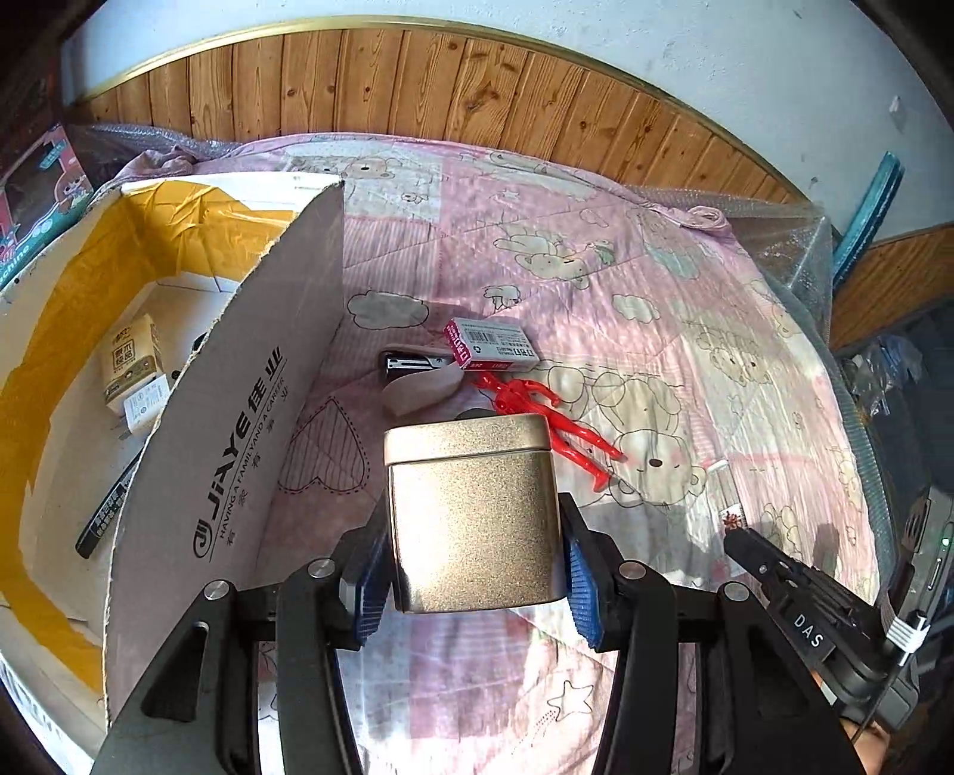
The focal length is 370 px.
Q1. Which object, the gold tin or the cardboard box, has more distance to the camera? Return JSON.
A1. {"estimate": "cardboard box"}

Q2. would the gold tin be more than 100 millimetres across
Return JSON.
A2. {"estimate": false}

